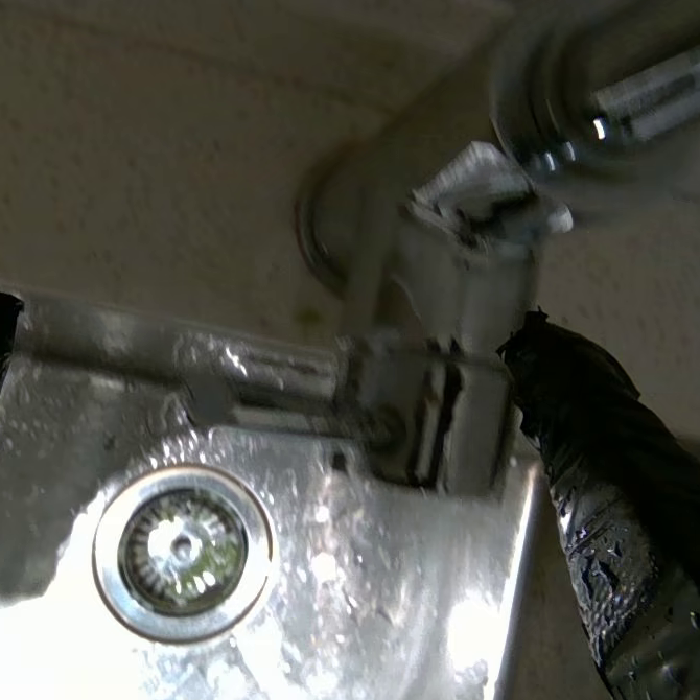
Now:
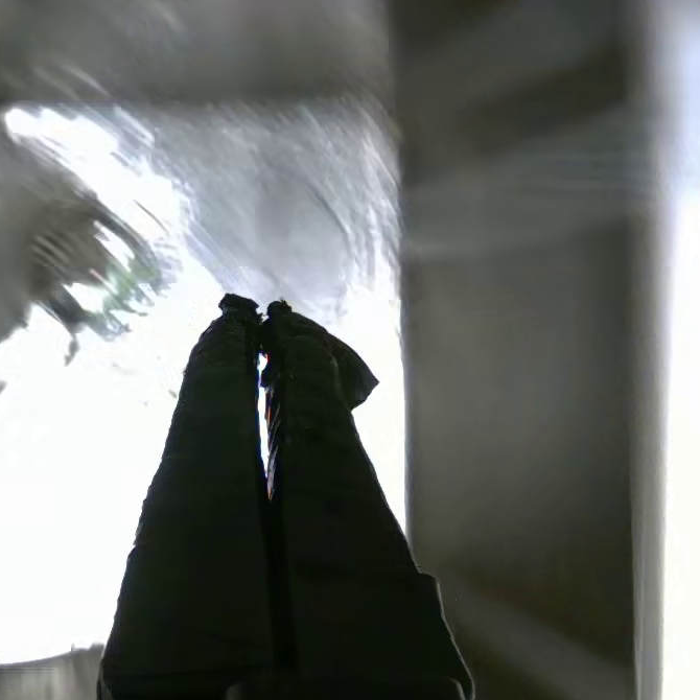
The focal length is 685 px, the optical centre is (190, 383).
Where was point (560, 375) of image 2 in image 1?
out of view
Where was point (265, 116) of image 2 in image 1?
hidden
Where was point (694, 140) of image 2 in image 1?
out of view
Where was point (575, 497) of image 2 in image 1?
out of view
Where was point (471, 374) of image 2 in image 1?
out of view
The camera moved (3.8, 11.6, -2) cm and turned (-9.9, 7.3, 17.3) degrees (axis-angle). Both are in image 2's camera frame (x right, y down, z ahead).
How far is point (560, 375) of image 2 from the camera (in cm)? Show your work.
Match in image 1: out of view, so can't triangulate
Estimated depth ≈ 38.7 cm
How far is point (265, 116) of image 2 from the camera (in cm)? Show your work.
Match in image 1: hidden, so can't triangulate
Estimated depth ≈ 49.7 cm
